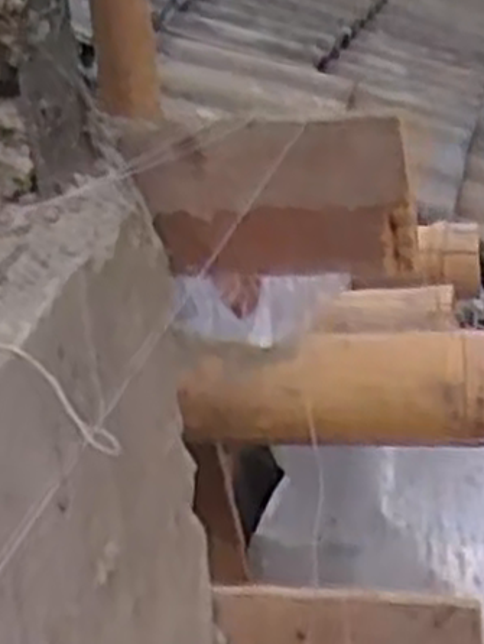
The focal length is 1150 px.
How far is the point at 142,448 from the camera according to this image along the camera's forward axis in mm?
712

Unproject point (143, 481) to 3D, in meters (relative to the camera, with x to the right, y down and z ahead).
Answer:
(-0.059, 0.096, 0.717)

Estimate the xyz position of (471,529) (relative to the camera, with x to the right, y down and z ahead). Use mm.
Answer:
(325, 291, 1660)

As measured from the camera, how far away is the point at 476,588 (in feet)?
5.396

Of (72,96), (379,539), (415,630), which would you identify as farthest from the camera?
(379,539)

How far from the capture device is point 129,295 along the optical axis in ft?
2.198

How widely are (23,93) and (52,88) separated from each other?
0.057ft

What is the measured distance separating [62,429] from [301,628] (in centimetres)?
37.3

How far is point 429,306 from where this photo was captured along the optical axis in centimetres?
111.1

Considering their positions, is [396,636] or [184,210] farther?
[396,636]

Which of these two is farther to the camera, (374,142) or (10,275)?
(374,142)

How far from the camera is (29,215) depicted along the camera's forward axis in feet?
2.016

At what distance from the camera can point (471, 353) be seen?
1.025 meters

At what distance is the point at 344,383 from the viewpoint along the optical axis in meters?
1.036

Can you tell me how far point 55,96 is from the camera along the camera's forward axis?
629 millimetres

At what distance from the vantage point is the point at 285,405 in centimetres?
106.2

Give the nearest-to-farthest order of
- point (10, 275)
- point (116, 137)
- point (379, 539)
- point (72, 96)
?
point (10, 275) → point (72, 96) → point (116, 137) → point (379, 539)

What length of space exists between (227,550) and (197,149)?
45.23 inches

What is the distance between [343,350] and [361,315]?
45 mm

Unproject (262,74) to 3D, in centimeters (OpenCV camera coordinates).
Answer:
(3.4, -42.1, 192.5)

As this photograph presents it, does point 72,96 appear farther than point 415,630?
No

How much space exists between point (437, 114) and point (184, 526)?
145.2 cm

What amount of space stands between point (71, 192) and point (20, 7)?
0.107m
